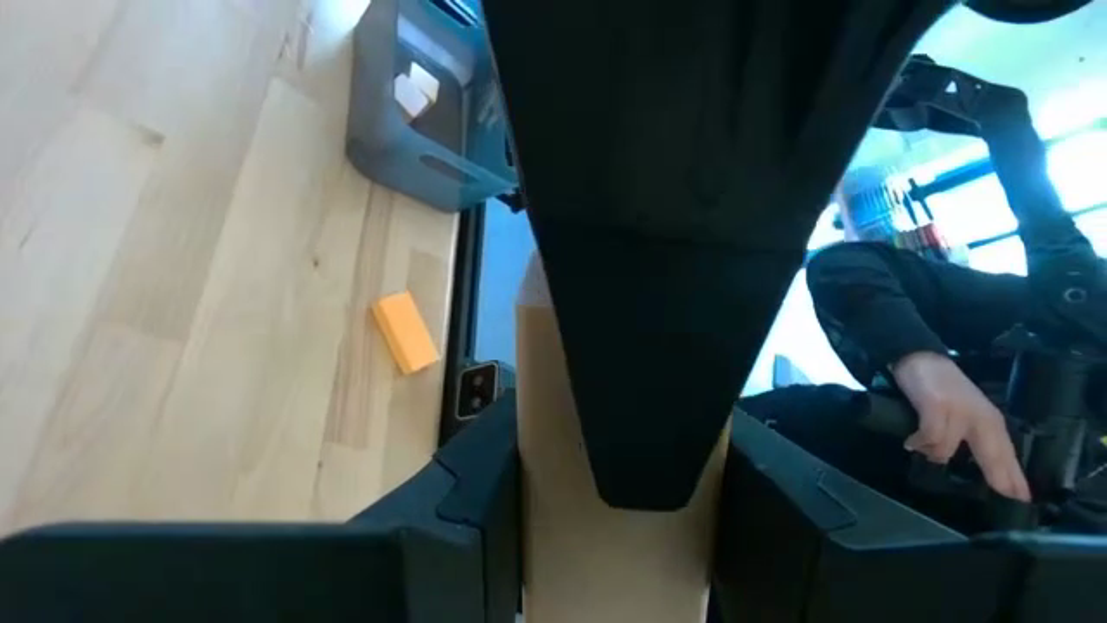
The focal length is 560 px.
**I'm about to grab the orange block @ <398, 317>. How wide is it (cm)? Roughly is fine. Say it as you would aloud.**
three centimetres

**What's the camera's distance to the orange block @ <398, 317> (cm)? Roughly is fine. Say it as you would aloud.**
forty-five centimetres

**Work out how long the orange block @ <398, 317> is. [cm] Roughly is fine. Say it as you would aloud.**
six centimetres

